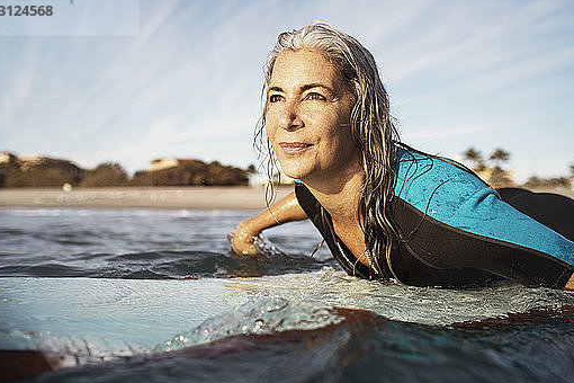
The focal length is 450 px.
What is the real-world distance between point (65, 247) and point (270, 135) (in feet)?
10.7

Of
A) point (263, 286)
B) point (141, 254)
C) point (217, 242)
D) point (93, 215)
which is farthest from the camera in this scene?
point (93, 215)

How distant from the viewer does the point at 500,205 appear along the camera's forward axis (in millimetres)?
1720

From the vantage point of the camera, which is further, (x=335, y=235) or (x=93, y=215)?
(x=93, y=215)

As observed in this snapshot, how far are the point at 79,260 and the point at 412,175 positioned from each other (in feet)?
8.72

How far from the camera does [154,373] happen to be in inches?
41.4

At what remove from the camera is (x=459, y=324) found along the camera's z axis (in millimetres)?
1518

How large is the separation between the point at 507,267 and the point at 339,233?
2.67 ft

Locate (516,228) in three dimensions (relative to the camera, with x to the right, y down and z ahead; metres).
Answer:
(0.85, 0.14, 1.64)

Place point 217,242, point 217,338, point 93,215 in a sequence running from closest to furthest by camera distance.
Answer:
point 217,338 → point 217,242 → point 93,215

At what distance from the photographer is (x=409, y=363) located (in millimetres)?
1118

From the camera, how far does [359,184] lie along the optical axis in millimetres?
1948

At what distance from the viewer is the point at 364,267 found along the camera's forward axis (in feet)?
7.40

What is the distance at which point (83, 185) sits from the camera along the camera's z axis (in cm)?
1787

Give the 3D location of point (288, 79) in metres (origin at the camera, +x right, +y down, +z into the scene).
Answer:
(0.01, -0.47, 1.85)

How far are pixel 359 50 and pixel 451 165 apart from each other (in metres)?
0.64

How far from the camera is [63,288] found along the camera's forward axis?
179cm

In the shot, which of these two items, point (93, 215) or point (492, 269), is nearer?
point (492, 269)

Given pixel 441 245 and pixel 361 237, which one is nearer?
pixel 441 245

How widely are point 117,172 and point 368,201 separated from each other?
17762mm

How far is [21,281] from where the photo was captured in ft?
6.36

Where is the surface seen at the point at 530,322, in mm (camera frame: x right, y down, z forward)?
(868, 466, 1571)

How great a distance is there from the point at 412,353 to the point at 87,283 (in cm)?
138
